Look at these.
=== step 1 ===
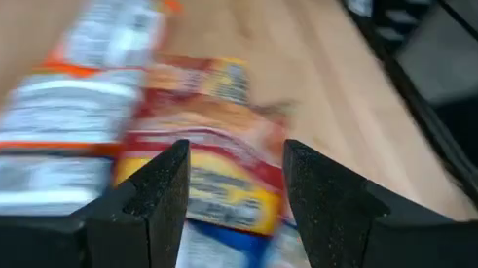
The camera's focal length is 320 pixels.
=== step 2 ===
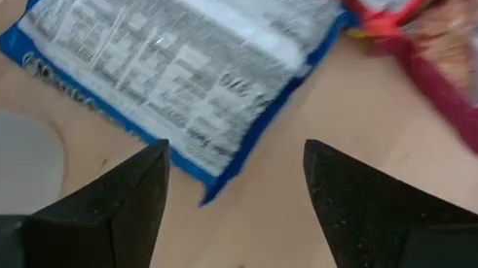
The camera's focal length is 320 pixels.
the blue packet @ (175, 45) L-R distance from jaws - left: 2.4cm
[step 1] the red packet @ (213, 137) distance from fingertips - 12.8cm
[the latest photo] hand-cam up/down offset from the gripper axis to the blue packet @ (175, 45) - up: 3.0cm
